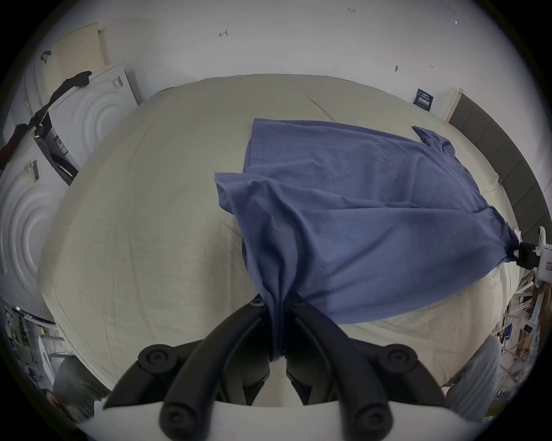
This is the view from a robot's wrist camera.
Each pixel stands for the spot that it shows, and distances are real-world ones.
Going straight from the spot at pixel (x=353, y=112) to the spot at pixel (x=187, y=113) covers four hundred twenty-six millimetres.
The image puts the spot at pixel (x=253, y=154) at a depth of two hundred twenty-two millimetres.
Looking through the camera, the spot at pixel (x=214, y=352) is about forty-six millimetres away.
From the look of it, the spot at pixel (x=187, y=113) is three hundred twenty-five millimetres from the camera.
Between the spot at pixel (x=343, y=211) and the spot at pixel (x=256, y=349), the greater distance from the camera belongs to the spot at pixel (x=343, y=211).
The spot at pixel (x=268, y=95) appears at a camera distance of three hundred sixty-two millimetres.
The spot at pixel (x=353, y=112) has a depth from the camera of three hundred twenty-five millimetres.
